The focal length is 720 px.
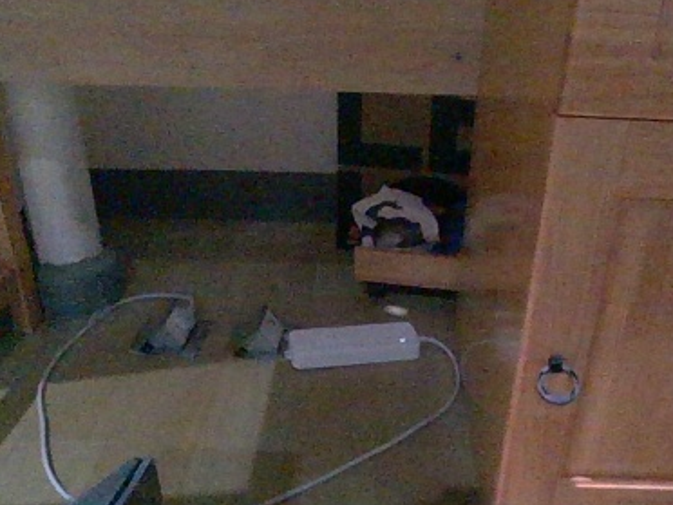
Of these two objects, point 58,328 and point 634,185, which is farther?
point 58,328

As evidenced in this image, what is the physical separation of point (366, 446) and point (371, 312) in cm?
34.9

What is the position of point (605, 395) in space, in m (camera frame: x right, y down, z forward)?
(0.258, 0.137, 0.669)

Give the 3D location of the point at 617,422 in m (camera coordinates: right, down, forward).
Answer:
(0.276, 0.166, 0.679)

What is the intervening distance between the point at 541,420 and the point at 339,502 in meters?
0.311

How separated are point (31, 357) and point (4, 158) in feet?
1.032

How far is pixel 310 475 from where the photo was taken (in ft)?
3.059

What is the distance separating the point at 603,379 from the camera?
0.662 meters

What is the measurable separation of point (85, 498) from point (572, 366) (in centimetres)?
63.4

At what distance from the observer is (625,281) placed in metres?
0.619

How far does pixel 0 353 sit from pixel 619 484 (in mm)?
952

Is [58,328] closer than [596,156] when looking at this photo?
No

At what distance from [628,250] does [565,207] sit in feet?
0.231

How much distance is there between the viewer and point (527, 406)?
684mm

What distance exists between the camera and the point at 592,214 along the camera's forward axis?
1.961 ft

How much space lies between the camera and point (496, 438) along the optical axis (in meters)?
0.741

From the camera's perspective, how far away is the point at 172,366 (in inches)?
45.57

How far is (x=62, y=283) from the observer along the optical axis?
1.256m

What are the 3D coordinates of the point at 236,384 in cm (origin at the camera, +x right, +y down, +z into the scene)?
(-15.5, 20.7, 111.8)

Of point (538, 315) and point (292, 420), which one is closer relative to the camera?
point (538, 315)

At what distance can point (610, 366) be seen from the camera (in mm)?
656
